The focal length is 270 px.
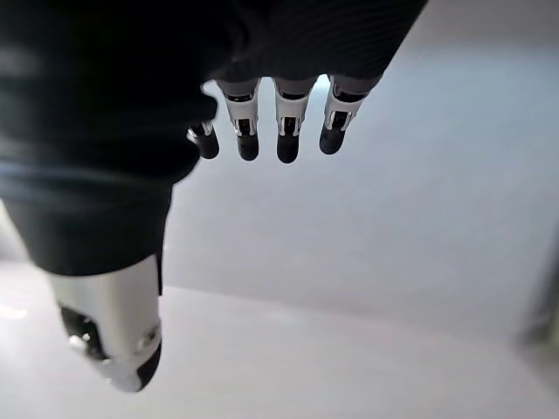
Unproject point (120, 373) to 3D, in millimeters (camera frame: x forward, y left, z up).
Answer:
(87, 46, -47)

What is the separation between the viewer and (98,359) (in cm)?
8.1

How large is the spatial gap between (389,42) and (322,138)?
4.20 inches

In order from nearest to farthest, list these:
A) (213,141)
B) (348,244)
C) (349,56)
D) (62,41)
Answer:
(62,41)
(349,56)
(213,141)
(348,244)

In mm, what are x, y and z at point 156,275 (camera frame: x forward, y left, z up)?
(81, 33, -15)

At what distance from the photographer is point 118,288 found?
0.069 m

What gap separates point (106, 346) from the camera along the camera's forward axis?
77 mm

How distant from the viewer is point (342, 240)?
785 mm

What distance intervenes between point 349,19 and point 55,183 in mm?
79

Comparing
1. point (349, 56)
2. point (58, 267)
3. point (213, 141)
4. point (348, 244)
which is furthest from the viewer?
point (348, 244)

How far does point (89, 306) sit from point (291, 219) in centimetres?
73.3

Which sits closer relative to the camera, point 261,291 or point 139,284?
point 139,284

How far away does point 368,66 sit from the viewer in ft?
0.291

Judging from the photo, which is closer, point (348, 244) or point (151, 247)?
point (151, 247)

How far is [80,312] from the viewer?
0.070 meters

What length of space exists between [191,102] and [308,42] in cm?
3.8

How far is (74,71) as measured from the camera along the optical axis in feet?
0.143

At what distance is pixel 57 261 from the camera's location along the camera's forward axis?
6.2 cm

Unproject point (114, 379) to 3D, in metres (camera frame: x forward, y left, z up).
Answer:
(0.093, 0.051, -0.053)

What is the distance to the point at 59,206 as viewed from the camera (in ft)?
0.179

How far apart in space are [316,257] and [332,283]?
0.096 metres

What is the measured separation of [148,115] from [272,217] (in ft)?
2.447

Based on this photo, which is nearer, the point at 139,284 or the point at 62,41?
the point at 62,41
